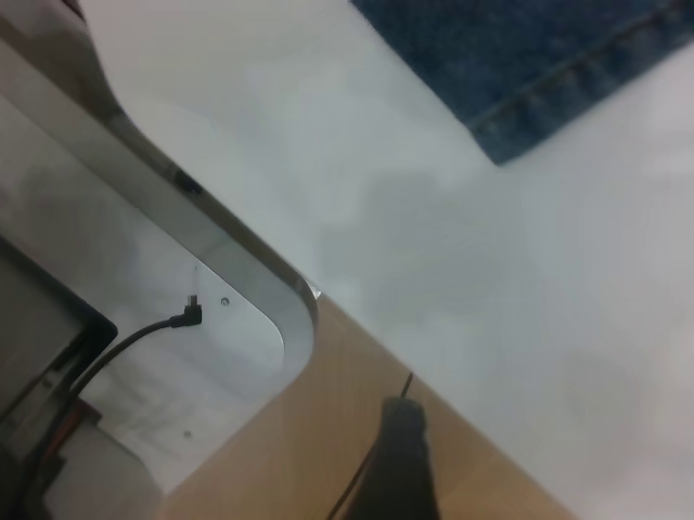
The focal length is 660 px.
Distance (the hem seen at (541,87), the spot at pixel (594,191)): 1.6 inches
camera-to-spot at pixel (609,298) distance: 9.5 inches
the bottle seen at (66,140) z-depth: not visible
